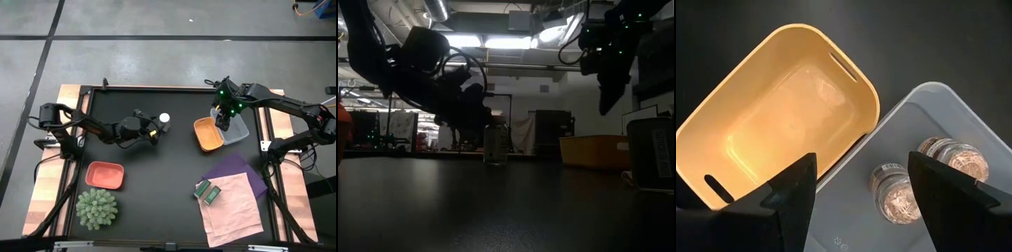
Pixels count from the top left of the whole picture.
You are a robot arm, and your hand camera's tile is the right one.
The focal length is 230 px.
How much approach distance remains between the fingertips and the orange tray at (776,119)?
That'd be 0.125 meters.
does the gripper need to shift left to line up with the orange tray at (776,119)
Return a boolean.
True
